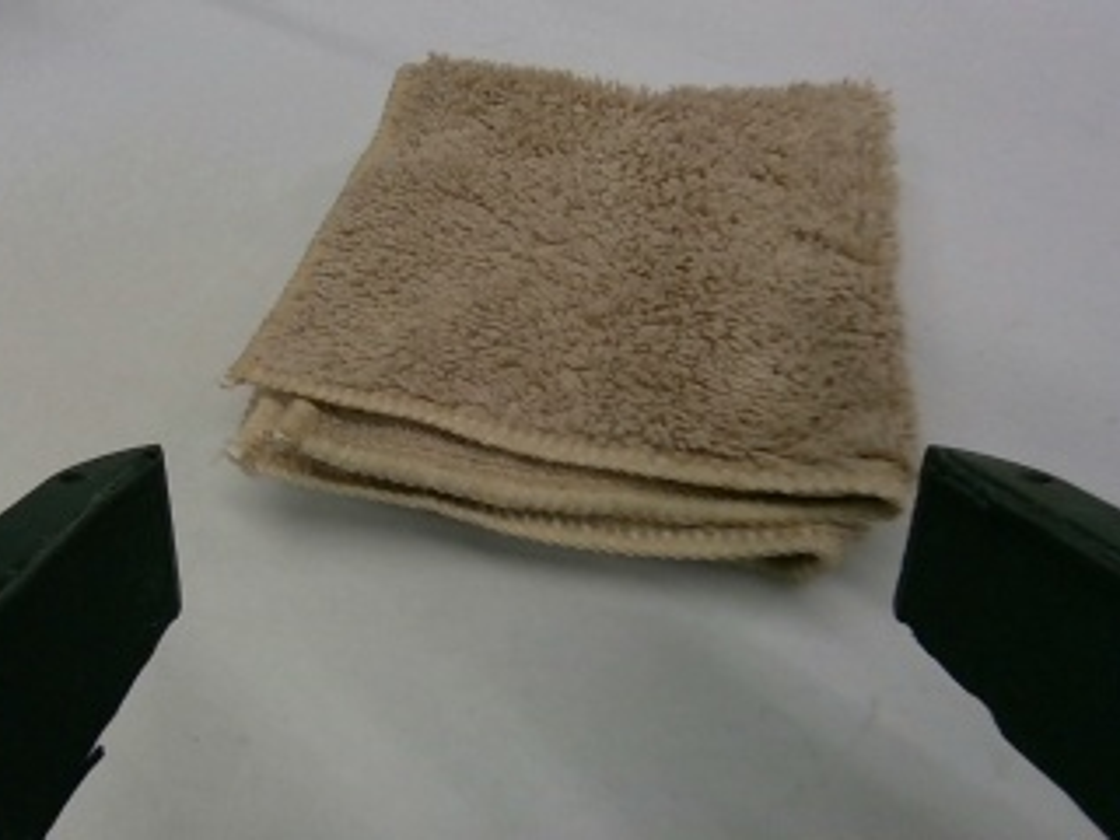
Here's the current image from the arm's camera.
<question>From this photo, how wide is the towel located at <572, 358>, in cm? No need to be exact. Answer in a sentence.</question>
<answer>The true width of the towel located at <572, 358> is 13cm.</answer>
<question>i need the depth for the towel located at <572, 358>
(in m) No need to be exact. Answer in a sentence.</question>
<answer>Seen from the camera, the towel located at <572, 358> lies at a depth of 0.15m.</answer>
